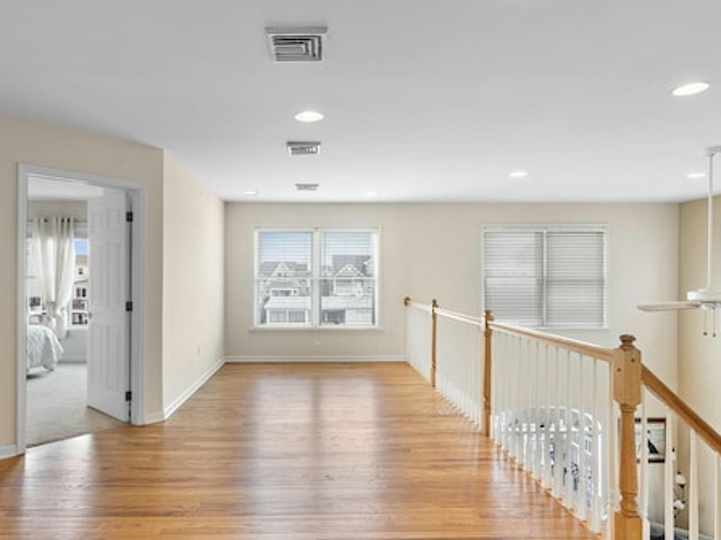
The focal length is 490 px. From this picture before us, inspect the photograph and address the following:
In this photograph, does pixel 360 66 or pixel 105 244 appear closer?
pixel 360 66

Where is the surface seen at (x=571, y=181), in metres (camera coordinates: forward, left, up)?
(5.93, -2.42, 1.02)

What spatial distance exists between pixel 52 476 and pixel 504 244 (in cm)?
650

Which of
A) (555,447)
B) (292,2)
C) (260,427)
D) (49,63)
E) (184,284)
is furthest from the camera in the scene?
(184,284)

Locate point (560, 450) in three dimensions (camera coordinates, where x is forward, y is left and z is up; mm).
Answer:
(2996, -1181, -1085)

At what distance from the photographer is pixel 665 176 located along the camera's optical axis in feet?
18.8

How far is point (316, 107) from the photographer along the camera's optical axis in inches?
128

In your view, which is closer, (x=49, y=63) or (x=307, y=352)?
(x=49, y=63)

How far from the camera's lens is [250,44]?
7.73ft

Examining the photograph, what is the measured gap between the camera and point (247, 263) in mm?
7222

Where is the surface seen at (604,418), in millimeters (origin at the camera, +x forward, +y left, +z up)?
(7137, -3396, -2104)

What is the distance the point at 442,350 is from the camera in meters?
5.91

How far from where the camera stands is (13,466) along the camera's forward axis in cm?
307

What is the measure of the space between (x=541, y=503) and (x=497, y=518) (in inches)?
13.8

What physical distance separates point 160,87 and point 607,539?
3444 millimetres

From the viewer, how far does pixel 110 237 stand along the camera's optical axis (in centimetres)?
425

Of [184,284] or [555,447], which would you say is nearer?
[555,447]

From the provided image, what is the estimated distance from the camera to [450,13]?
85.8 inches

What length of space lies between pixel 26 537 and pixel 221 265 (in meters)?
4.96

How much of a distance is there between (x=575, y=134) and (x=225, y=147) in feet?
9.39

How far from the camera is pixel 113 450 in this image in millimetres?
3446

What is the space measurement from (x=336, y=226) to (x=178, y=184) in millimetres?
3065

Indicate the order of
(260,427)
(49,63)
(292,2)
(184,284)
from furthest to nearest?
(184,284) > (260,427) > (49,63) > (292,2)
